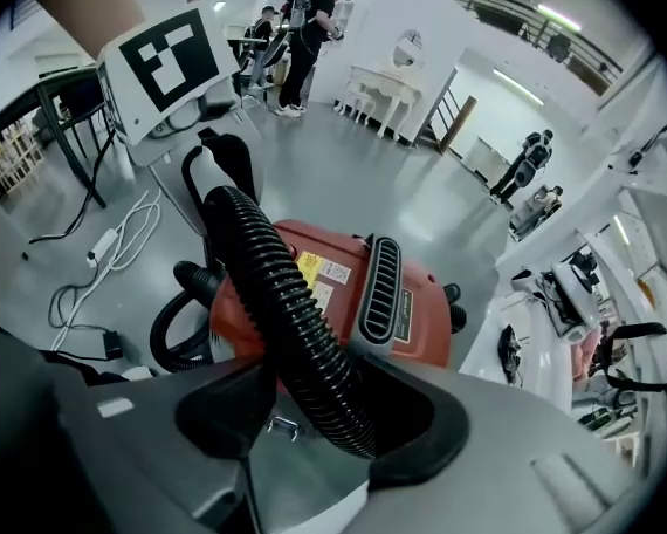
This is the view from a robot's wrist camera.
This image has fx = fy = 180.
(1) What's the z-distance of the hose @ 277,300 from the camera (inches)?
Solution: Maybe 3.7 inches.
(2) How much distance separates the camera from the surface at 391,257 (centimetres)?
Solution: It's roughly 16.1 centimetres from the lens.
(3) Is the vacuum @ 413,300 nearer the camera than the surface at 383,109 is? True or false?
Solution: True.
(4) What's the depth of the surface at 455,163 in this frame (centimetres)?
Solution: Roughly 289.4 centimetres.
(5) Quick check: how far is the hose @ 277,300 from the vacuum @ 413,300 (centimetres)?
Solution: Close to 15.3 centimetres.
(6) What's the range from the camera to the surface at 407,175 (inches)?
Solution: It's roughly 60.8 inches from the lens.
